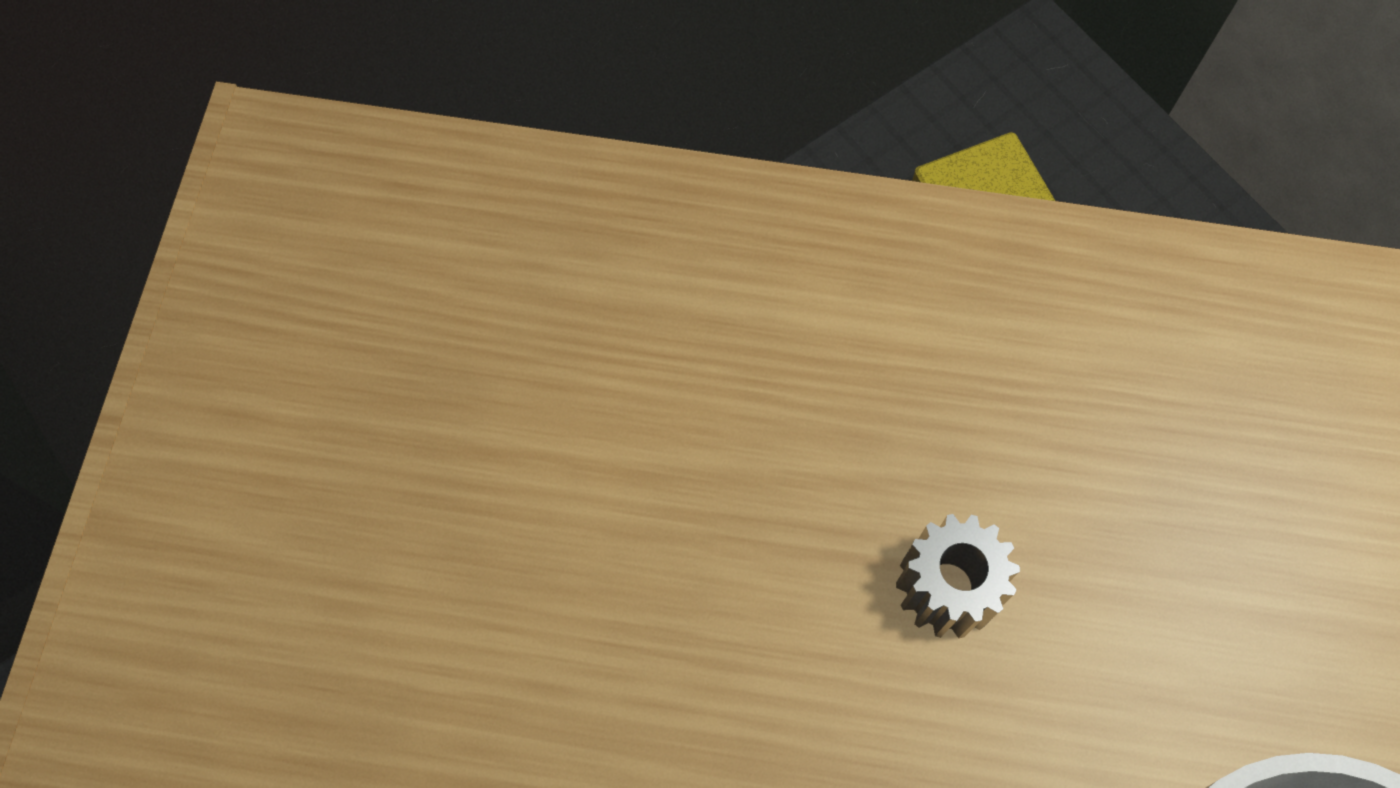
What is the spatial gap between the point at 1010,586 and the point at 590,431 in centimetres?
11.7

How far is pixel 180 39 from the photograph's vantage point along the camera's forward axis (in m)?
1.774

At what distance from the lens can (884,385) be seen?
1.176 ft

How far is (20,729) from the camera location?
0.324m

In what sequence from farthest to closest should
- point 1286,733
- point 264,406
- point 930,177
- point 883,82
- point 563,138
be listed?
1. point 883,82
2. point 930,177
3. point 563,138
4. point 264,406
5. point 1286,733

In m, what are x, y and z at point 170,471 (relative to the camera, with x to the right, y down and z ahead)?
(-0.141, 0.021, 0.348)

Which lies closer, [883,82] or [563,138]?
[563,138]

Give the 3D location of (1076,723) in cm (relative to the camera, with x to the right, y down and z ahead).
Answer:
(9.4, 8.2, 32.6)

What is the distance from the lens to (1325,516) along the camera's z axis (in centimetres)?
34.5

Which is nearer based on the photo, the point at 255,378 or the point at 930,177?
the point at 255,378

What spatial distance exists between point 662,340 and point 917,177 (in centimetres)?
50.0

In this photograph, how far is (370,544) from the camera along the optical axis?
34.1cm

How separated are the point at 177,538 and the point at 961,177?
592mm

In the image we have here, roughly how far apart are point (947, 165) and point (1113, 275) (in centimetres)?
46.8

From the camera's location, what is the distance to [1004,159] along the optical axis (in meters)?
0.826

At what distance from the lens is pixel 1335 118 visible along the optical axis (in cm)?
124.8

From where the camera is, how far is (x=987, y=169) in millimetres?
824
